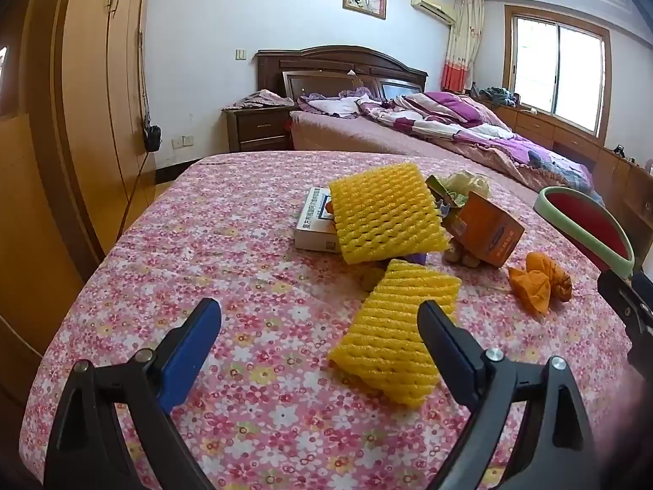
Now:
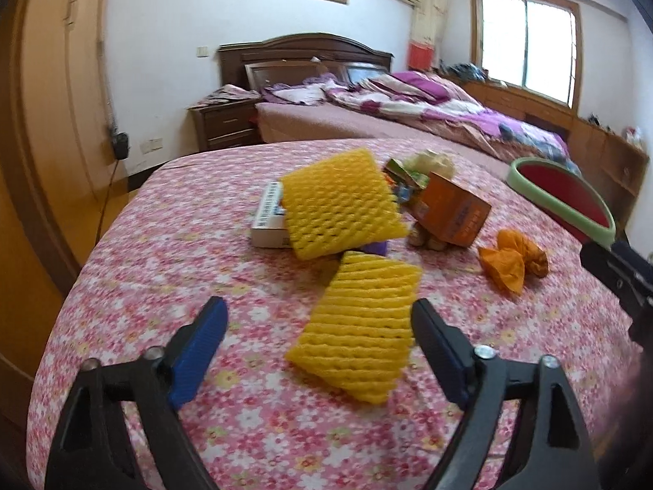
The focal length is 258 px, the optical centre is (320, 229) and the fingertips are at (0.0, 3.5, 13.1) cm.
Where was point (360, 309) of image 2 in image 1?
[403, 314]
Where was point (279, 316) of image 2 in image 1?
[320, 317]
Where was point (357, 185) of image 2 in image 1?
[405, 196]
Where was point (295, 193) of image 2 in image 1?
[345, 198]
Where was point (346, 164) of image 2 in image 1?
[394, 176]
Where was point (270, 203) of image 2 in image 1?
[313, 207]
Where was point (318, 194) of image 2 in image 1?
[367, 201]
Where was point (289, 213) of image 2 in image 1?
[338, 218]
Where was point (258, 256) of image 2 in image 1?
[300, 257]
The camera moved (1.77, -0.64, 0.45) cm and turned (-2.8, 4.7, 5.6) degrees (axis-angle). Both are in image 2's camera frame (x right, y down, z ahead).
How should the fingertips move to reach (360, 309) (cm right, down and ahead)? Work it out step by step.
Match in image 1: (403, 314)
Lens distortion: too large to triangulate
Estimated depth ~ 12.9 cm
Right of the camera ~ 2.1 cm
Down from the camera ~ 4.2 cm
From the fingertips = (right, down, depth) - fingertips = (2.1, 4.2, 12.9) - (0.0, 3.5, 13.1) = (2.1, 0.7, -0.2) cm
If I closed now, would that point be between the fingertips? maybe
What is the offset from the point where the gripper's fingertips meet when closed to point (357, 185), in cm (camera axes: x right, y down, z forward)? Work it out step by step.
Match in image 1: (405, 196)
Lens distortion: too large to triangulate
Estimated depth ~ 17.3 cm
Right of the camera ~ 2.6 cm
Down from the camera ~ -3.1 cm
From the fingertips = (right, down, depth) - fingertips = (2.6, -3.1, 17.3) - (0.0, 3.5, 13.1) = (2.6, -6.6, 4.2) cm
If I closed now, would that point be between the fingertips? no
